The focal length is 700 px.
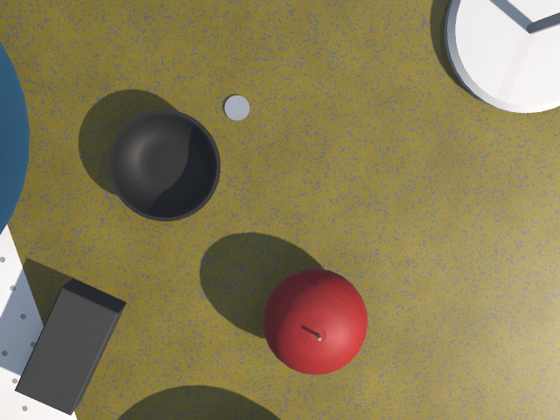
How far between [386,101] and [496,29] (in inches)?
3.95

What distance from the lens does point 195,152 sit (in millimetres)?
566

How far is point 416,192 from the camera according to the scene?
0.578 metres

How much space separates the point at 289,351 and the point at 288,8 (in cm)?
26.7

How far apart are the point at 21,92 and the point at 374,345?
349mm

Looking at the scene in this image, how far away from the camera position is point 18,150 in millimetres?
545

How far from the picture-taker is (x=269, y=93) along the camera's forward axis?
0.566 meters

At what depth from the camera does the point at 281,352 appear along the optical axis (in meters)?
0.526

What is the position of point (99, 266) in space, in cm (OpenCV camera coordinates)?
(-14.9, 4.7, 58.0)

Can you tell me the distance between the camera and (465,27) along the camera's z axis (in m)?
0.546

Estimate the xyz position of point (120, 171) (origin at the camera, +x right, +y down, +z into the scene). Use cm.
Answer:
(-12.6, -3.1, 55.4)

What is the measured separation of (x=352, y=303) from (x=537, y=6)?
0.271 metres

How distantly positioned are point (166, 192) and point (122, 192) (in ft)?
0.125

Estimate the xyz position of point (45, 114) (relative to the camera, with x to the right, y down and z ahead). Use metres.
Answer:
(-0.188, -0.077, 0.564)

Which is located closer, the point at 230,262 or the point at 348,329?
the point at 348,329

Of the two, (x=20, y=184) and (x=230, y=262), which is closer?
(x=20, y=184)

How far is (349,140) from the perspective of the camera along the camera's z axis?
572 millimetres

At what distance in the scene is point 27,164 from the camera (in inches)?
21.43

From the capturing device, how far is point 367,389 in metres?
0.597

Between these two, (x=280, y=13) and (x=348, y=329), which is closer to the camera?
(x=348, y=329)

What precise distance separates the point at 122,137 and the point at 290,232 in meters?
0.154
